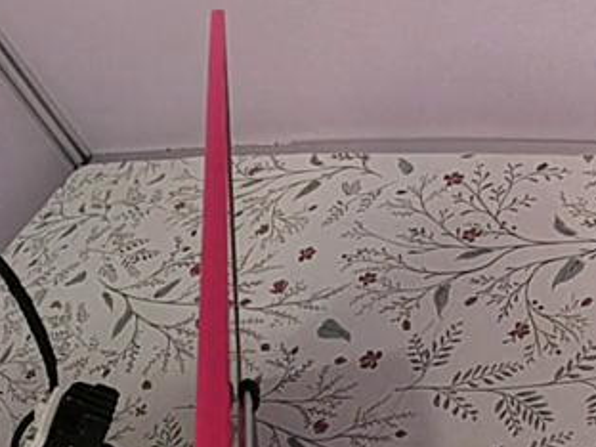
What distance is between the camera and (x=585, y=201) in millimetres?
478

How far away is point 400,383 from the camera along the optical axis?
0.426 metres

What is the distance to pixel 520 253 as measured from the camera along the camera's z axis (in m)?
0.469

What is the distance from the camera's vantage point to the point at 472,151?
1.896 ft

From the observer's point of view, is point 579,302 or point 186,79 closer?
point 579,302

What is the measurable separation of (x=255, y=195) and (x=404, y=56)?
0.212 m

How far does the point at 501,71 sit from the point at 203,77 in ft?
1.125

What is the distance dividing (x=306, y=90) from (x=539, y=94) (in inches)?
9.59

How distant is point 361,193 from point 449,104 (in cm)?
11.9

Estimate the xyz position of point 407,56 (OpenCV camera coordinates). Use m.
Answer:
(0.102, -0.152, 0.577)

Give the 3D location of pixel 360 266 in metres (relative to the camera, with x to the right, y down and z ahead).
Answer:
(0.051, 0.034, 0.529)

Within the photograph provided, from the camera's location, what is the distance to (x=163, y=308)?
1.954 feet

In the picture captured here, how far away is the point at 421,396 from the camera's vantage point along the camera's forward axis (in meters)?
0.411

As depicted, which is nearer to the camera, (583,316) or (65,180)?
(583,316)

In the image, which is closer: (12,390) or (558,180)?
(558,180)

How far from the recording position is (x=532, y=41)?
502 mm

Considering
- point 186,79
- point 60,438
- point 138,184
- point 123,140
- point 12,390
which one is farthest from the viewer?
point 123,140

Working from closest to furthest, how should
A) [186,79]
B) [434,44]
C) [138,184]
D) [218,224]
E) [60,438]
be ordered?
1. [218,224]
2. [60,438]
3. [434,44]
4. [186,79]
5. [138,184]

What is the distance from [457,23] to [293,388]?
327mm

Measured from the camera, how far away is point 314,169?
0.665m

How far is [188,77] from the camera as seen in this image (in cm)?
74.3

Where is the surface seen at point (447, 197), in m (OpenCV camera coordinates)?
(0.128, -0.023, 0.548)
